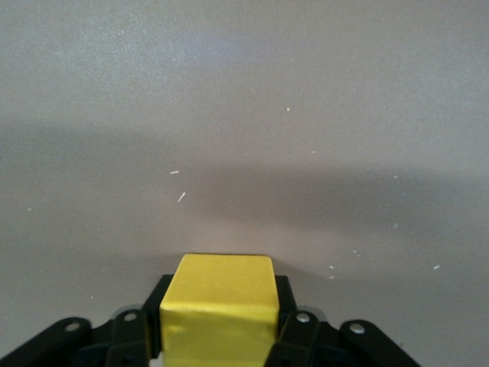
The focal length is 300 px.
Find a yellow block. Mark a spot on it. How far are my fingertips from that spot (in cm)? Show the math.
Where the fingertips would meet: at (226, 292), depth ~ 16.4 cm
Yellow block: at (219, 305), depth ~ 12.4 cm
Forward = object depth - fingertip depth = 12.4 - 16.4 = -4.0 cm
Right of the fingertips ~ 0.0 cm
Down from the fingertips ~ -0.9 cm
Total distance = sqrt(forward**2 + right**2 + down**2) = sqrt((-4.0)**2 + 0.0**2 + (-0.9)**2) = 4.1 cm
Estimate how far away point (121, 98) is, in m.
0.151
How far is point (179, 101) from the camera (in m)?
0.150
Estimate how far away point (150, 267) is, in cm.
17.1
